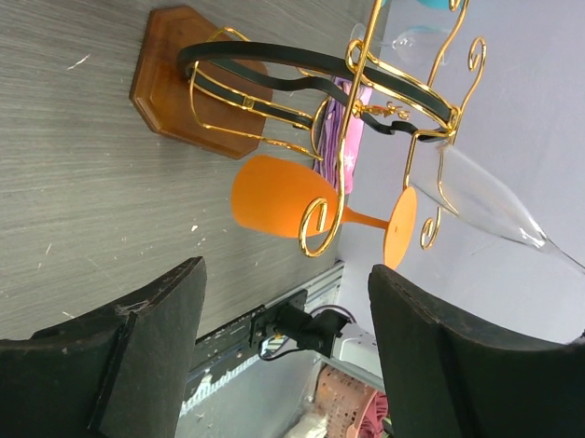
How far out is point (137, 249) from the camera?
1.418 feet

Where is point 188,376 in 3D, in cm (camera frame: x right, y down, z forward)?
(-16.6, 25.4, 58.3)

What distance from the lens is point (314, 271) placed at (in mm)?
886

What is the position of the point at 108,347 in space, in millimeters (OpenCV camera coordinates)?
(-33, 23, 66)

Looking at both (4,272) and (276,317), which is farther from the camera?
(276,317)

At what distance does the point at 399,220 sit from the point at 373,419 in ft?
3.118

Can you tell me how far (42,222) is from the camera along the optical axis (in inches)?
13.13

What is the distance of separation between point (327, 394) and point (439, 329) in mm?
1153

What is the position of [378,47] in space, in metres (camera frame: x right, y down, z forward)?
(0.195, -0.390, 0.826)

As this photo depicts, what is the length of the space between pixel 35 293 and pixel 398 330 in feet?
1.217

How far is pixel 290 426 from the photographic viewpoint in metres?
1.052

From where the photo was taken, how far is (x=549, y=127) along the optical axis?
737 mm

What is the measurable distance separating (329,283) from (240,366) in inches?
14.26

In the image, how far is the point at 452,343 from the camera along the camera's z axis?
0.069m

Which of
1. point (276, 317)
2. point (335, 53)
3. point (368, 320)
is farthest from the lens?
point (368, 320)

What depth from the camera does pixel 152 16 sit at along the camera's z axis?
1.175ft

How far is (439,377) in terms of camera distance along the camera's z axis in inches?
2.90

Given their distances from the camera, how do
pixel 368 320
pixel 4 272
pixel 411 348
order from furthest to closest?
pixel 368 320 > pixel 4 272 > pixel 411 348

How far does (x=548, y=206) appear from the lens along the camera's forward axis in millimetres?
756

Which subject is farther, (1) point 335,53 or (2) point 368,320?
(2) point 368,320

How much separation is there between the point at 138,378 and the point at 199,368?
0.576 metres

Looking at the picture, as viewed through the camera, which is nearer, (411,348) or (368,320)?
(411,348)

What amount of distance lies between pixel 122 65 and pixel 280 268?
480 millimetres
